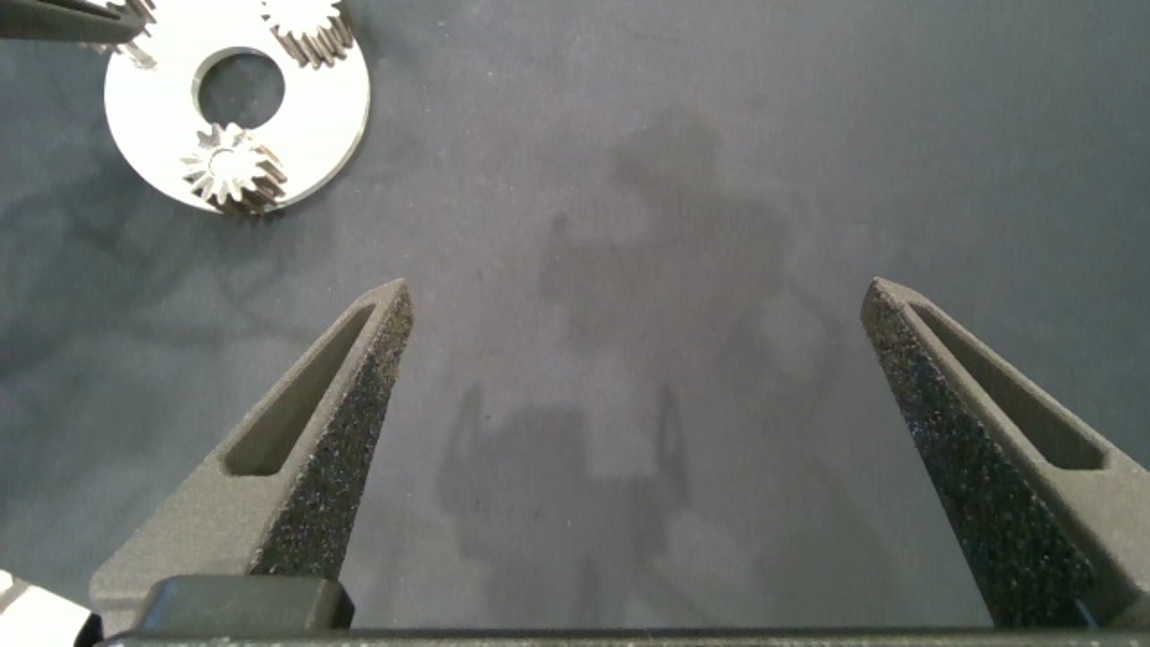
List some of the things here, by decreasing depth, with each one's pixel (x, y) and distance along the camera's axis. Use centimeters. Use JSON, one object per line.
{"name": "white plastic part", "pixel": [153, 114], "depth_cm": 31.0}
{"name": "metal planetary gear carrier", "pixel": [155, 121], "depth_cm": 31.0}
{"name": "black plastic part", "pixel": [194, 606], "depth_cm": 5.9}

